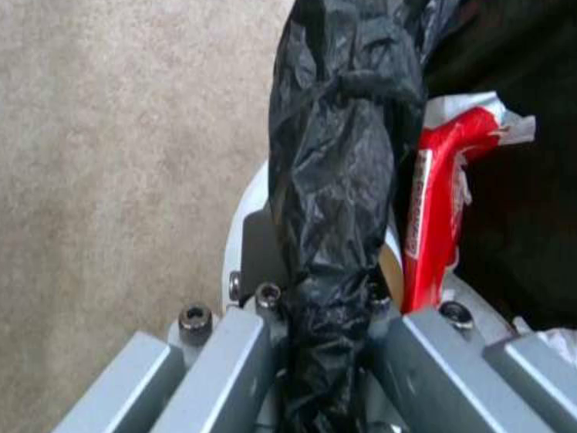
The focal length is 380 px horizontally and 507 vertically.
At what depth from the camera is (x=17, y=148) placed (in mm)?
426

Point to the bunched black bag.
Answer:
(337, 184)

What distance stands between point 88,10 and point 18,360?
0.345 meters

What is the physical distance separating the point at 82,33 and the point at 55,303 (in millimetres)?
270

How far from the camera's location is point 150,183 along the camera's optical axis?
18.24 inches

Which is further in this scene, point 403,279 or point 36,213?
point 36,213

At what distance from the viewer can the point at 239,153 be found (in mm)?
507

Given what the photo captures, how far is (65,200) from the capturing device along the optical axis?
42.9 cm

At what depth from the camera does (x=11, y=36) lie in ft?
1.486

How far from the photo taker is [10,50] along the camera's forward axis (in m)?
0.449

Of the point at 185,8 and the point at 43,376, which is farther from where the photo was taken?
the point at 185,8

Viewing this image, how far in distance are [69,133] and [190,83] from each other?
0.162m

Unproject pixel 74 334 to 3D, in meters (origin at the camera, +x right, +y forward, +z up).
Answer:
(-0.238, 0.403, -0.099)

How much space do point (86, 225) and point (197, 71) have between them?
0.213 meters

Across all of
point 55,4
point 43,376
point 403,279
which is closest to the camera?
point 403,279

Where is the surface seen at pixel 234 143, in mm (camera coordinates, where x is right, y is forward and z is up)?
(-74, 508, 74)

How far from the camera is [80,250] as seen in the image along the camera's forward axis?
42.3cm

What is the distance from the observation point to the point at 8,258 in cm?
39.9
